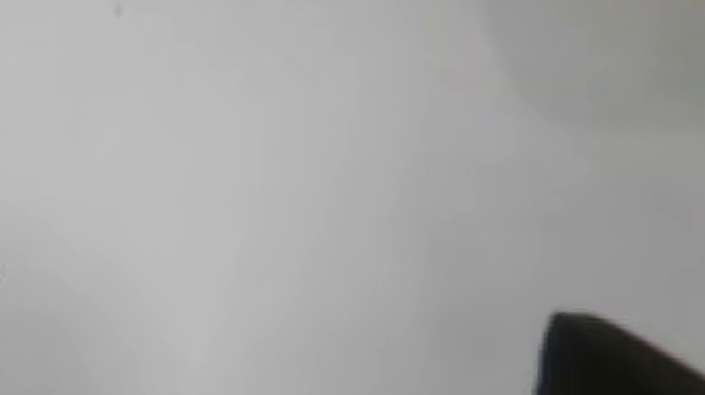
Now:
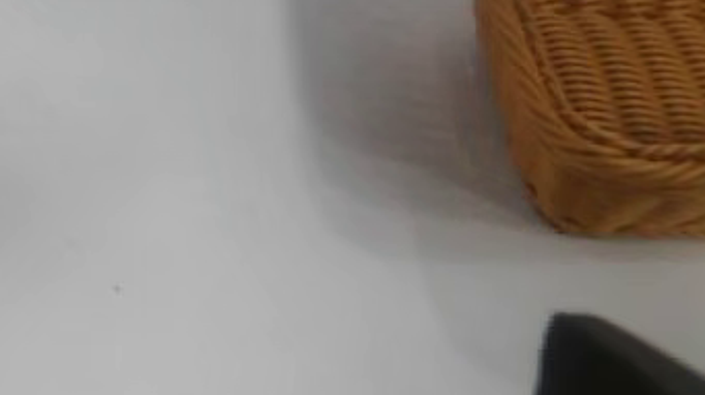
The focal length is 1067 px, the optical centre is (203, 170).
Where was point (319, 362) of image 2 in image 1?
[356, 98]
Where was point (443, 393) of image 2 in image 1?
[495, 137]
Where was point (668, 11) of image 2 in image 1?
out of view
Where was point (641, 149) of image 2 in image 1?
out of view
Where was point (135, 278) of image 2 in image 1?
out of view
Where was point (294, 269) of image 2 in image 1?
out of view
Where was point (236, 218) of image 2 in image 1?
out of view
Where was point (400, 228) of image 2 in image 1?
out of view
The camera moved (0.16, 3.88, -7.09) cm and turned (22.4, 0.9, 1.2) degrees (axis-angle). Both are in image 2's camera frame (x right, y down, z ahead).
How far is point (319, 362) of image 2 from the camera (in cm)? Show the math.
Same point in image 1: (356, 98)
Lens distortion: small
With the camera's turn undone = (356, 98) rotated by (-22.4, -0.9, -1.2) degrees = (349, 524)
Shift in y = 524 − 362 = 162 px
Pixels from centre = 524 − 170 = 354 px
Depth = (focal length × move down − pixels from centre × move ahead) / shift = (1067 × 3.88 − 354 × (-7.09)) / 162 = (4139.96 − (-2509.86)) / 162 = 6649.82 / 162 = 41.0 cm
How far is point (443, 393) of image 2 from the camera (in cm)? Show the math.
Same point in image 1: (495, 137)
Lens distortion: small
With the camera's turn undone = (495, 137) rotated by (-22.4, -0.9, -1.2) degrees = (499, 564)
Shift in y = 564 − 393 = 171 px
Pixels from centre = 564 − 170 = 394 px
Depth = (focal length × move down − pixels from centre × move ahead) / shift = (1067 × 3.88 − 394 × (-7.09)) / 171 = (4139.96 − (-2793.46)) / 171 = 6933.42 / 171 = 40.5 cm
